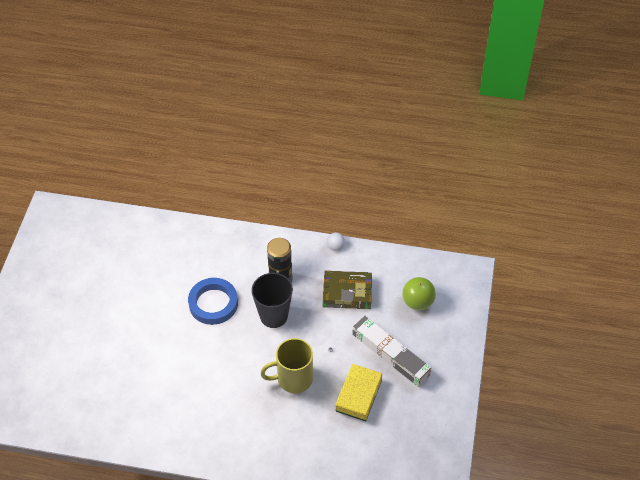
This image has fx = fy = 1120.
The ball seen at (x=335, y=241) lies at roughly 8.5 ft from the camera.
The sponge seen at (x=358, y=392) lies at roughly 7.7 ft from the camera.
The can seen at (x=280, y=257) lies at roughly 8.0 ft from the camera.
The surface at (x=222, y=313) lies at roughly 8.1 ft from the camera.
